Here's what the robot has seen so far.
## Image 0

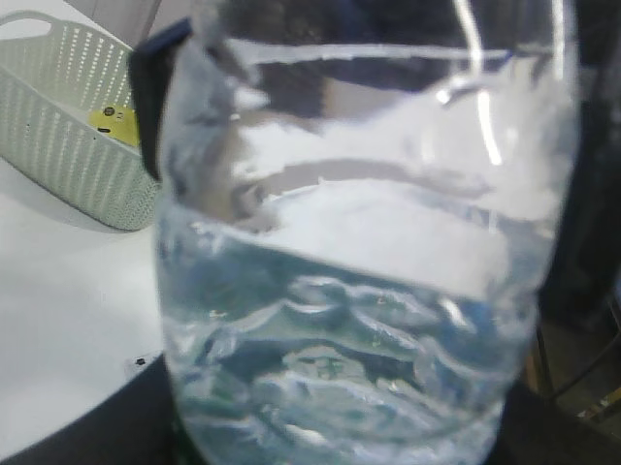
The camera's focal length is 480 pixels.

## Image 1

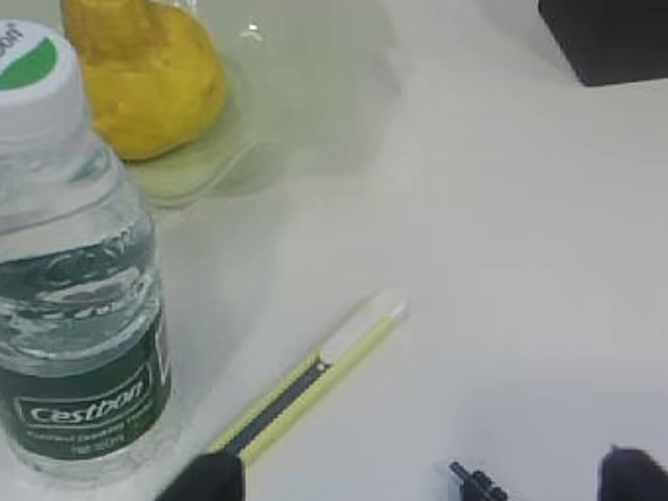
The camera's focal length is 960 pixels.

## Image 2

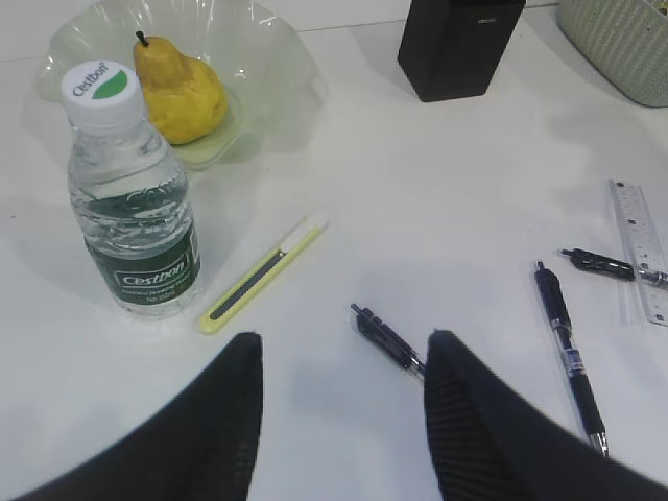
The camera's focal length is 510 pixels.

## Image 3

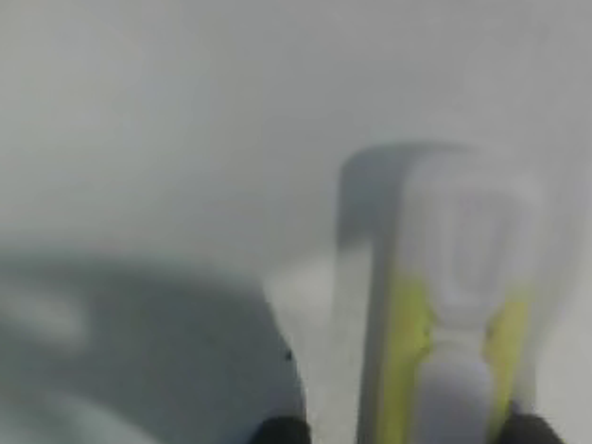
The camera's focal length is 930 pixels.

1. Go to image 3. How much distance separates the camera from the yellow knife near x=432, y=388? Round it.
11 cm
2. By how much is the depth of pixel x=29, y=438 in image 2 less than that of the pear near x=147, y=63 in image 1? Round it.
12 cm
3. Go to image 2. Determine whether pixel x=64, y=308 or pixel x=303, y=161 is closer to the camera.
Pixel x=64, y=308
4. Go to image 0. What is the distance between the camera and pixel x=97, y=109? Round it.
53 cm
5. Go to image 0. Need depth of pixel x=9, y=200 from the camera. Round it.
40 cm
